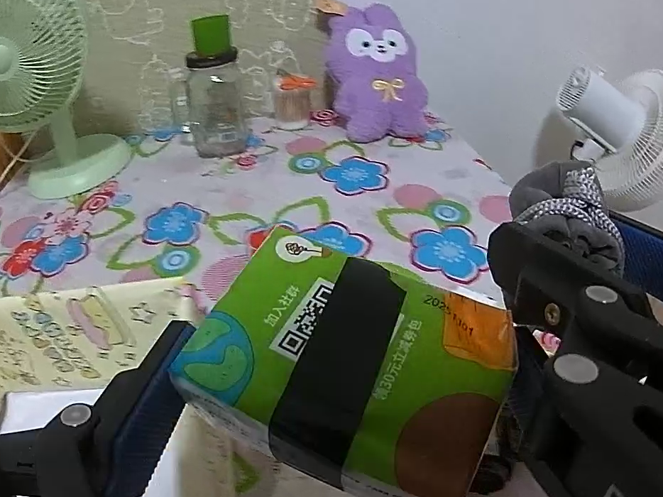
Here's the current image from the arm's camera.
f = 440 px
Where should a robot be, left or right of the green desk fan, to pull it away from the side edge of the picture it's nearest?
right
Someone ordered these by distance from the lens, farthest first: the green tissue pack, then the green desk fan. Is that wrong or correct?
wrong
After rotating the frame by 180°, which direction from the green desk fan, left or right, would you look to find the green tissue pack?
left
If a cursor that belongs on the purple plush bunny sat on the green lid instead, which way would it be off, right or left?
left
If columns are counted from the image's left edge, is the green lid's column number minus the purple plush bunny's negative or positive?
negative
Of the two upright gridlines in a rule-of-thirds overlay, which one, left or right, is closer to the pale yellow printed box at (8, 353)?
left
